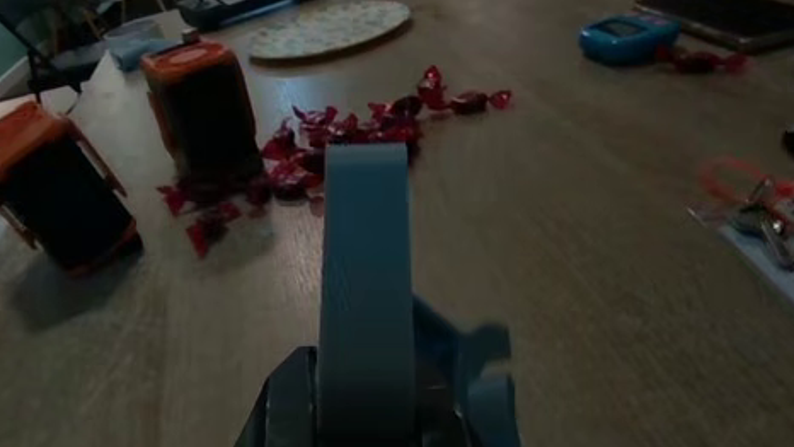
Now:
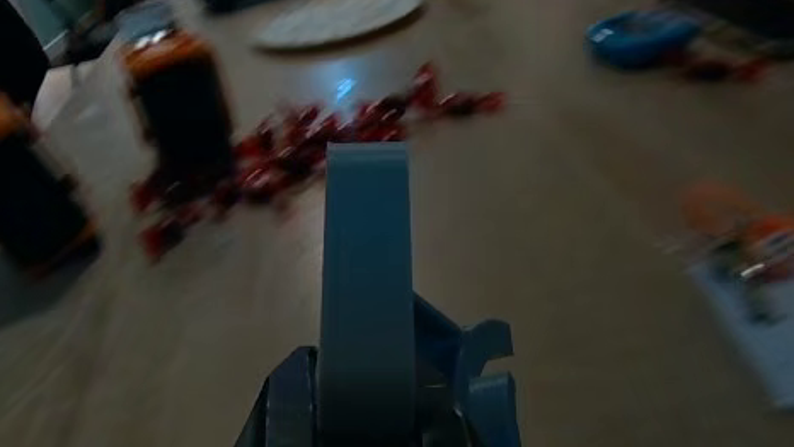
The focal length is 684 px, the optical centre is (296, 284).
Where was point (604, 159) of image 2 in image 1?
[618, 143]
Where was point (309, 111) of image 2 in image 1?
[324, 115]
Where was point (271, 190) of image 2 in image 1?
[303, 187]
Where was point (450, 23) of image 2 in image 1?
[442, 32]
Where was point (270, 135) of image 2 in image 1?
[292, 137]
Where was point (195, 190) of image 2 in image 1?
[228, 189]
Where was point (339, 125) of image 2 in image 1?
[357, 127]
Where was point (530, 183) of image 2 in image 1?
[554, 166]
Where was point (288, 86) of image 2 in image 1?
[296, 93]
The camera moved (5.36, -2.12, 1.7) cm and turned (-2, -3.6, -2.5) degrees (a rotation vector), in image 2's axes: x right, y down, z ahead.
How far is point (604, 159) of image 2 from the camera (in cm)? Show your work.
In image 1: (618, 143)
Lens distortion: small
Corrected for the turn = (618, 143) rotated by (2, 3.6, 2.5) degrees = (682, 129)
Disparity in x = 682 - 604 = 78 px
Pixels from centre = 682 - 296 = 386 px
Depth = (focal length · move right - pixels from centre · move ahead) / disparity = (684 · 5.36 - 386 · 1.7) / 78 = (3666.24 - 656.2) / 78 = 3010.04 / 78 = 38.6 cm
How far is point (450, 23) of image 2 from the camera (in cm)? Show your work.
In image 1: (442, 32)
Lens distortion: small
Corrected for the turn = (442, 32) rotated by (2, 3.6, 2.5) degrees = (502, 8)
Disparity in x = 502 - 450 = 52 px
Pixels from centre = 502 - 296 = 206 px
Depth = (focal length · move right - pixels from centre · move ahead) / disparity = (684 · 5.36 - 206 · 1.7) / 52 = (3666.24 - 350.2) / 52 = 3316.04 / 52 = 63.8 cm
